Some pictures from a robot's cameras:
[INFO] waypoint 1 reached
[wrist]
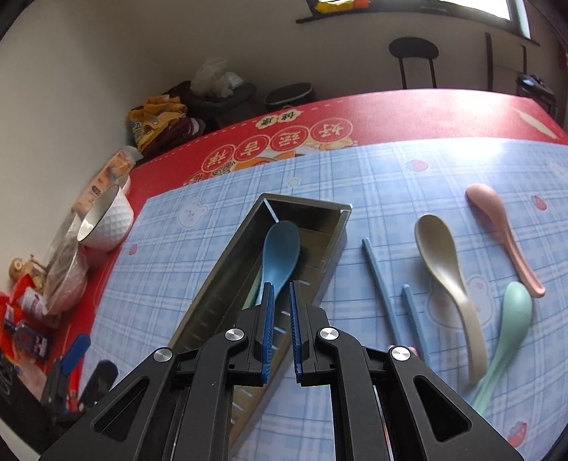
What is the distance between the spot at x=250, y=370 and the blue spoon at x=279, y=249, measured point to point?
15.7 cm

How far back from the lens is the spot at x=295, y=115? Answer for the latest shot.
42.3 cm

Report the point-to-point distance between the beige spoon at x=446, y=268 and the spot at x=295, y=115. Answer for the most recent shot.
39.3 cm

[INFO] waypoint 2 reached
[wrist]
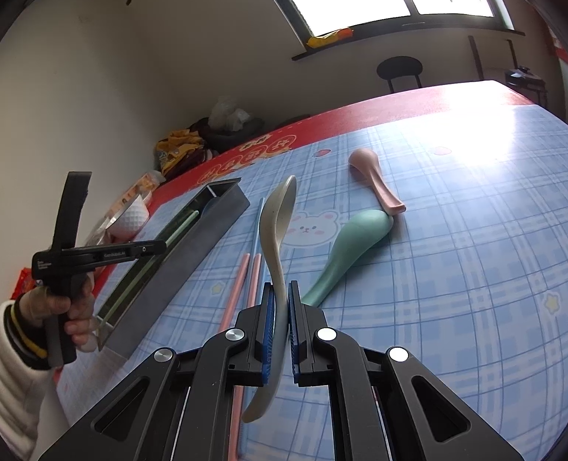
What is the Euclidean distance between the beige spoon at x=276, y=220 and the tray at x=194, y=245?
16.9 cm

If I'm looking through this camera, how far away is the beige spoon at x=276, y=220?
12.7 cm

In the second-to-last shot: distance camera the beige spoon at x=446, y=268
15.1 cm

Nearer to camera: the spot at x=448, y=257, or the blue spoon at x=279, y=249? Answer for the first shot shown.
The spot at x=448, y=257

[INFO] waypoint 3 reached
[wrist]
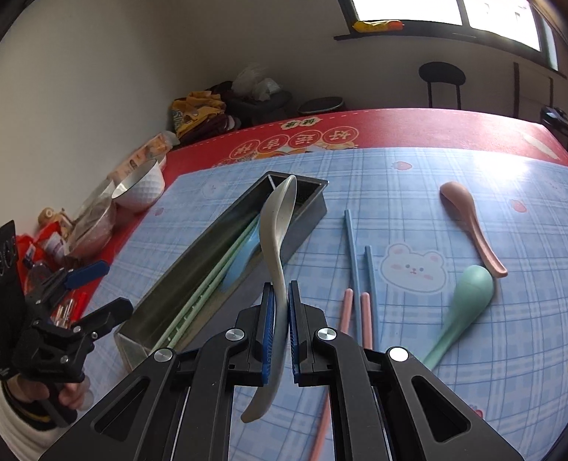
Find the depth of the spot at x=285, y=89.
111.3 cm

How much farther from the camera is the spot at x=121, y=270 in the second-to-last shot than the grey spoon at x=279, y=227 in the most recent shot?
27.7 cm

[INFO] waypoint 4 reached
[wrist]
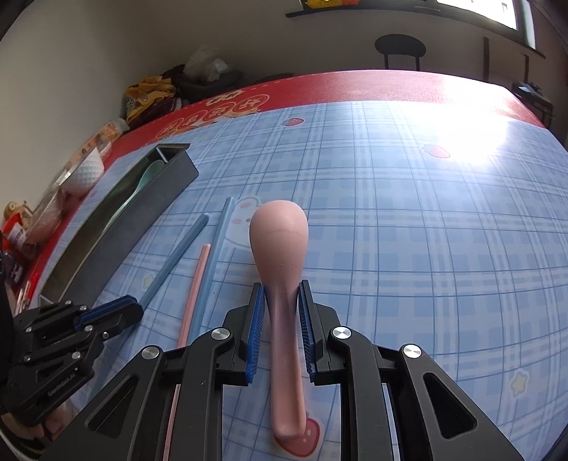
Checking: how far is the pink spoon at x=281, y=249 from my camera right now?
12.3 cm

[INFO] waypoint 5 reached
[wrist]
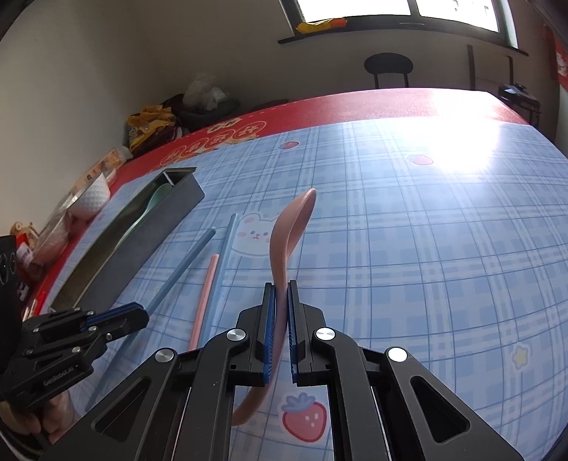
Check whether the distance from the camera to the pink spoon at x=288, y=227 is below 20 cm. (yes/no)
Yes

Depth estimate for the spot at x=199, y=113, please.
96.5 cm

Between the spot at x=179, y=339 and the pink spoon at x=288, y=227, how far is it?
12.0 cm

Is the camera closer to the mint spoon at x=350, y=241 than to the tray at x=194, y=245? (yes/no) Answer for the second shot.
Yes

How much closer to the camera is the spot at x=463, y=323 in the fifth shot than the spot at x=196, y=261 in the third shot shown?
15.4 cm

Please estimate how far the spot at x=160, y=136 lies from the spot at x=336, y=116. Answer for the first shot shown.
62.4 cm

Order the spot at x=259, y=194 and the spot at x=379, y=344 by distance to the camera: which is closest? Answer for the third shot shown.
The spot at x=379, y=344

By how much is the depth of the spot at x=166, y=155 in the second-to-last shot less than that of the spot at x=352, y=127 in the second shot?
10.3 cm

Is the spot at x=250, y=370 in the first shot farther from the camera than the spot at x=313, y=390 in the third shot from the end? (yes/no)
No

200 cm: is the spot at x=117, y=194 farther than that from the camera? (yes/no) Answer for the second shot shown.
No

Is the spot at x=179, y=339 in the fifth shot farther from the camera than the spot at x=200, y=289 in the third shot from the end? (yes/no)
No

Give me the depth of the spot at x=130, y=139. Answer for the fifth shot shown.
84.5 cm

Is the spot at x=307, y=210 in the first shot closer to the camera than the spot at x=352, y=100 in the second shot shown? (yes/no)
Yes

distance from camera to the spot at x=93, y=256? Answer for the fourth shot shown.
16.6 cm

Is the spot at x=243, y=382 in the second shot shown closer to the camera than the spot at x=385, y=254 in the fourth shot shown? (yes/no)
Yes

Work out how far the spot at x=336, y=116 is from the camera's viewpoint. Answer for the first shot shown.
37.3 cm

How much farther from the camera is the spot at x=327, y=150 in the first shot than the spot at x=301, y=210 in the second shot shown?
6.0 cm

